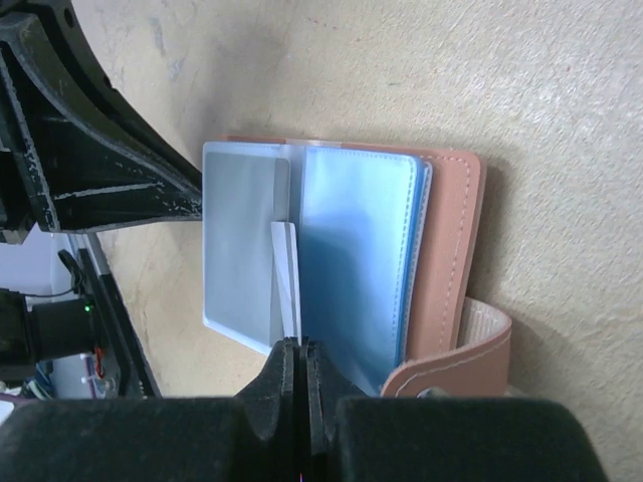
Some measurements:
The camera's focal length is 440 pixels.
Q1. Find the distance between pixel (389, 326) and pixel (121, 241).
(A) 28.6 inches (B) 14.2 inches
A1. B

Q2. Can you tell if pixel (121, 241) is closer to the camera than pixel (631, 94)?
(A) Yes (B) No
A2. B

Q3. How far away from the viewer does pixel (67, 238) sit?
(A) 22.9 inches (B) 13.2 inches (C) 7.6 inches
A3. A

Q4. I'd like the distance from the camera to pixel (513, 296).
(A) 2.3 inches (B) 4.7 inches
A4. B

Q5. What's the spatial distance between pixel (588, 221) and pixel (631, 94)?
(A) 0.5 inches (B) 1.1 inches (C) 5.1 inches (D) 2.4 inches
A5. B

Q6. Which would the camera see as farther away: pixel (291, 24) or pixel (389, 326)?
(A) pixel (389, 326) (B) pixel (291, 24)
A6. B

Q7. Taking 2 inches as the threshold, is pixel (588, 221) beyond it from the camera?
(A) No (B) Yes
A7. B

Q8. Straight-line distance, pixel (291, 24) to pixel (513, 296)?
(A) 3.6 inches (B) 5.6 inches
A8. B

